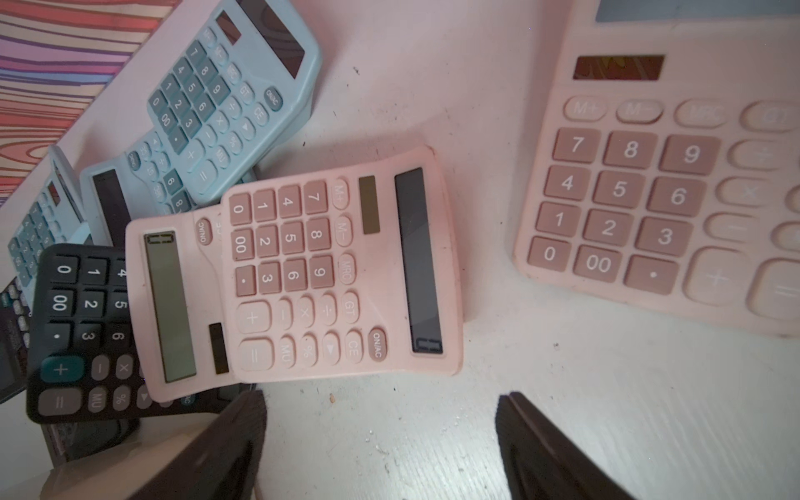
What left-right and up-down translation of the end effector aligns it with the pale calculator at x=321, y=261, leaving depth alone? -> left 4 centimetres; up 1 centimetre
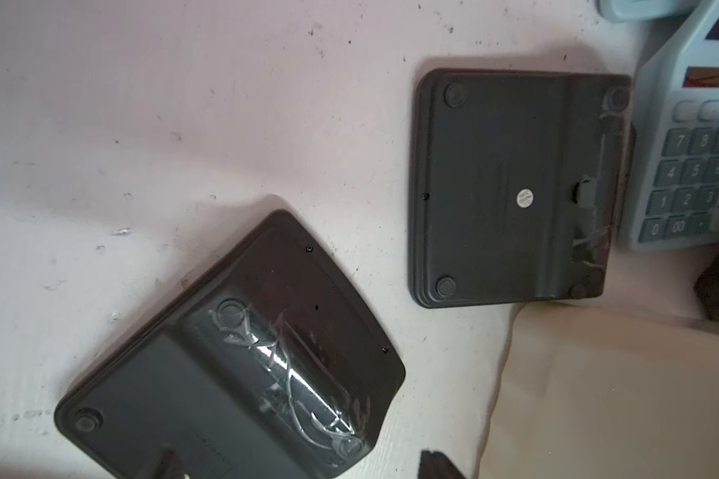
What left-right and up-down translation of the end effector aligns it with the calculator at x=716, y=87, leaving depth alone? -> right 24 centimetres; up 9 centimetres
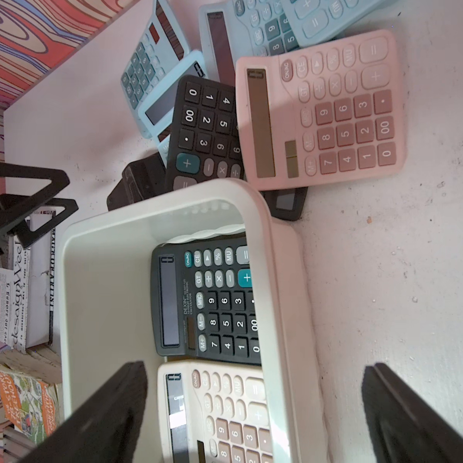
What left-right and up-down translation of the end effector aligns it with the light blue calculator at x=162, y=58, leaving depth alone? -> left 14 centimetres; up 13 centimetres
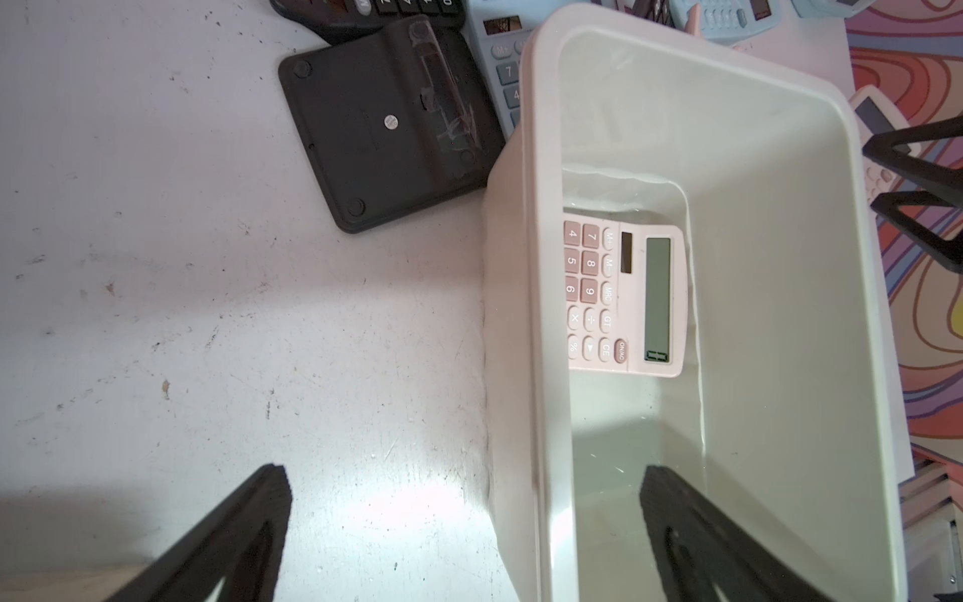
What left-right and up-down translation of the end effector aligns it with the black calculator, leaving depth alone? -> left 10 centimetres; up 14 centimetres
